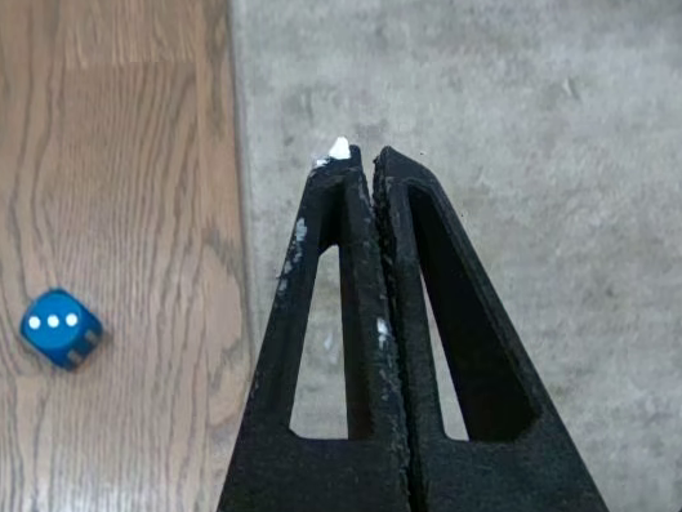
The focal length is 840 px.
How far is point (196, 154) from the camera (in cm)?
77.1
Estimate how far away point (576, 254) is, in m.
0.722
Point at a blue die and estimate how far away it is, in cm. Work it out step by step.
Position in the image: (58, 324)
Endpoints: (32, 306), (90, 351)
Size in pixels = √((90 − 32)² + (351 − 306)²) = 73 px
Real size ≈ 5.9 cm
Distance from the camera = focal length × real size / size in pixels = 840 × 5.9 / 73 = 67.9 cm
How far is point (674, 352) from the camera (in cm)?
68.6
